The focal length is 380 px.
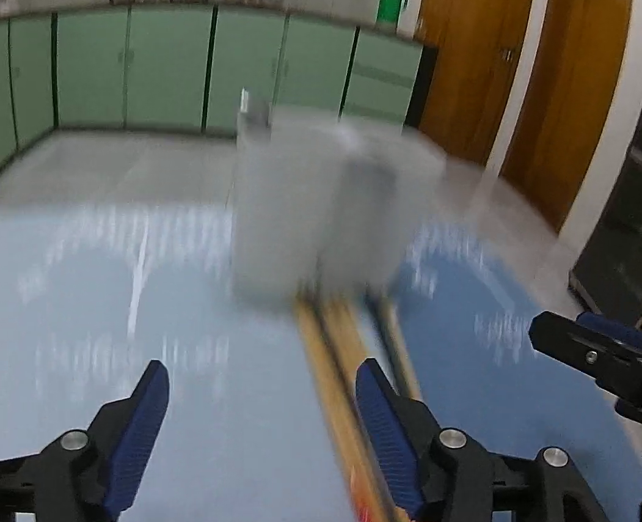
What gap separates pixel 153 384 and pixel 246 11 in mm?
1977

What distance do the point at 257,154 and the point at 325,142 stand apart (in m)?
0.056

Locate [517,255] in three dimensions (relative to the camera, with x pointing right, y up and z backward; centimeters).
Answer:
(97.8, 2.9, -167.2)

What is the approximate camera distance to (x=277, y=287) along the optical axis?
0.952 feet

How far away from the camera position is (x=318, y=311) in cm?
28.1

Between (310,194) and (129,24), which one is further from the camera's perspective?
(129,24)

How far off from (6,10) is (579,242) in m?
3.737

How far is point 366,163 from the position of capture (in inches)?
9.35

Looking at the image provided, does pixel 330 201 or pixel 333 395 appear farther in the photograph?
pixel 330 201

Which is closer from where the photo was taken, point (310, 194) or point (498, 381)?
point (310, 194)

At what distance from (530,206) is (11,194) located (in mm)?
3065

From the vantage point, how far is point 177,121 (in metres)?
1.871

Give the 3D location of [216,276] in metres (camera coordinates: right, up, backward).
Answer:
(-0.083, -0.012, -0.290)

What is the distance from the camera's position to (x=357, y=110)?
6.408ft

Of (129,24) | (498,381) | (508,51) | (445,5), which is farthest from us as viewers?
(508,51)

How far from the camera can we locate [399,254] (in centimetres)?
30.5

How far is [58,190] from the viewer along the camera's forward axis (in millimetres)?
1250

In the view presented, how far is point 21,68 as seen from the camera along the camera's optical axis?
121.5cm

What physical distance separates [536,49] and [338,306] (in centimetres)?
296.0

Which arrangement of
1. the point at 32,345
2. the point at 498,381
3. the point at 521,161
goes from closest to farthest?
the point at 32,345
the point at 498,381
the point at 521,161

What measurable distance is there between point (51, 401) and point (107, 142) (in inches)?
78.11

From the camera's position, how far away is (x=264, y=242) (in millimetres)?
261

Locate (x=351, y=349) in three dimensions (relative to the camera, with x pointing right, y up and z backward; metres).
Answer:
(0.022, -0.061, -0.256)
